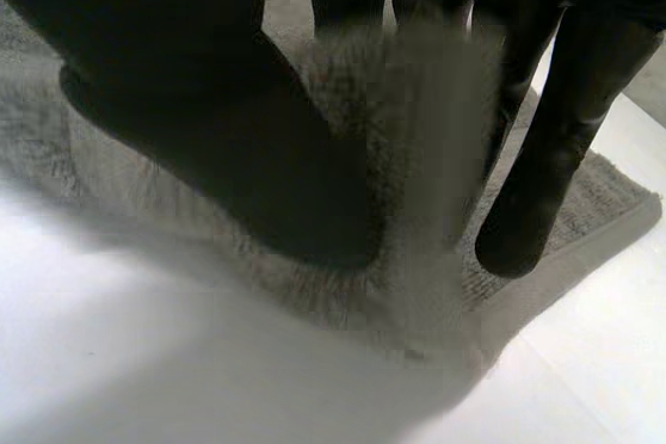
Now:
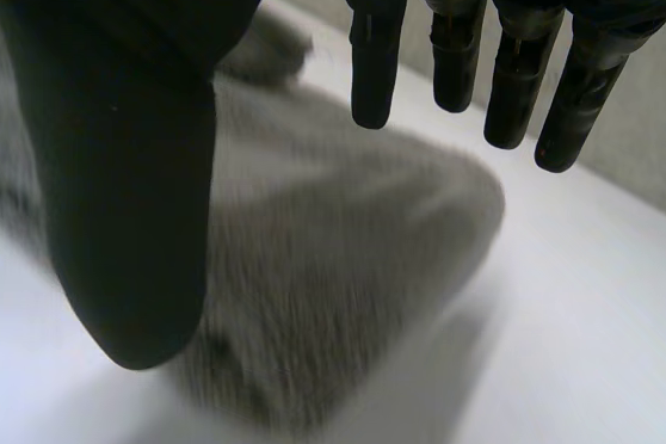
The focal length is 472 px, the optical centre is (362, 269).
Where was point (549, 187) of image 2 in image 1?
[617, 135]
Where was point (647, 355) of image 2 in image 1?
[642, 270]
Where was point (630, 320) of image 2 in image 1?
[641, 245]
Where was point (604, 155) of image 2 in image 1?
out of view
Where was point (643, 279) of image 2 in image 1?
out of view
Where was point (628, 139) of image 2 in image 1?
out of view
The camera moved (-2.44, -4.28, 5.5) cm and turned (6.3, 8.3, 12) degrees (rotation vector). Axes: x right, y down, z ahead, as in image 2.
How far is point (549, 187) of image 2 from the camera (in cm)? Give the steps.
In image 1: (617, 135)
Lens distortion: small
With the camera's turn undone = (617, 135) rotated by (-6.3, -8.3, -12) degrees = (505, 157)
Disparity in x = 505 - 549 = -44 px
Pixels from centre = 505 - 362 = 143 px
Depth = (focal length * move right - pixels from centre * move ahead) / disparity = (472 * (-2.44) - 143 * 5.5) / (-44) = (-1151.68 - 786.5) / (-44) = -1938.18 / (-44) = 44.0 cm
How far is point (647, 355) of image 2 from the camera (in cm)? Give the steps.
In image 1: (642, 270)
Lens distortion: small
With the camera's turn undone = (642, 270) rotated by (-6.3, -8.3, -12) degrees = (557, 272)
Disparity in x = 557 - 647 = -90 px
Pixels from centre = 557 - 362 = 195 px
Depth = (focal length * move right - pixels from centre * move ahead) / disparity = (472 * (-2.44) - 195 * 5.5) / (-90) = (-1151.68 - 1072.5) / (-90) = -2224.18 / (-90) = 24.7 cm
